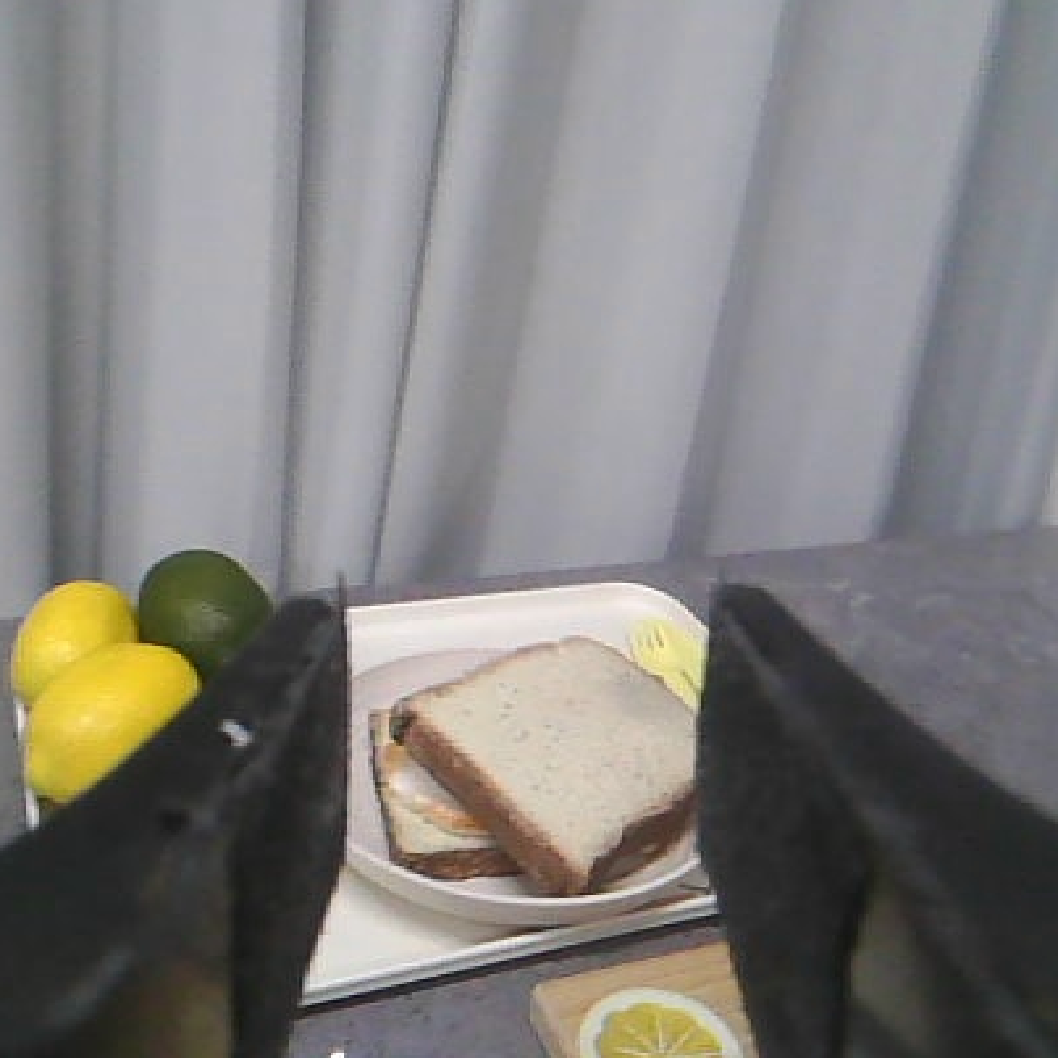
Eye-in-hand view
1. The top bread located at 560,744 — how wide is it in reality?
0.108 m.
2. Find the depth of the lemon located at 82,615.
0.588 m.
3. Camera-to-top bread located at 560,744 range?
0.541 m.
